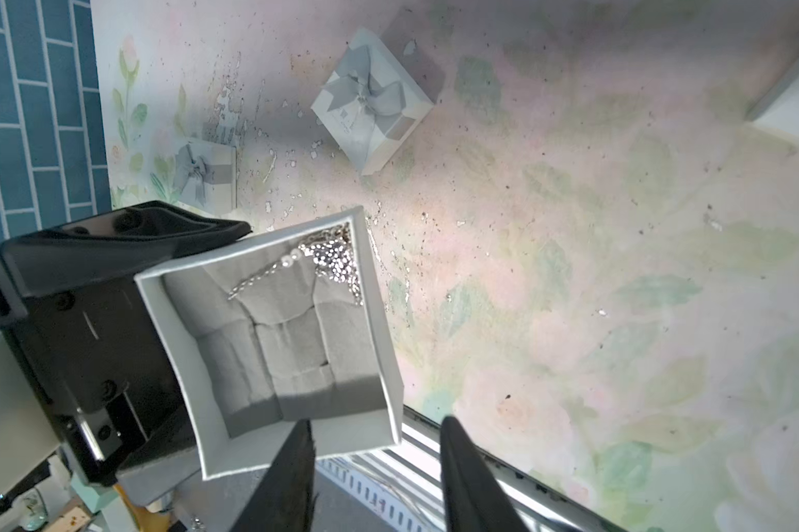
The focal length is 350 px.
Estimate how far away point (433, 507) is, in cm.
34.1
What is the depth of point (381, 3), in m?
0.290
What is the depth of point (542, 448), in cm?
28.0
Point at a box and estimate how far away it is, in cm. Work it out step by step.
Pixel: (372, 103)
Opposite edges: (330, 132), (404, 69)
Span in pixels = sqrt((404 - 330)^2 + (132 - 69)^2) = 97 px
True span: about 7.5 cm
Depth = focal length * true span / span in pixels = 350 * 7.5 / 97 = 27.1 cm
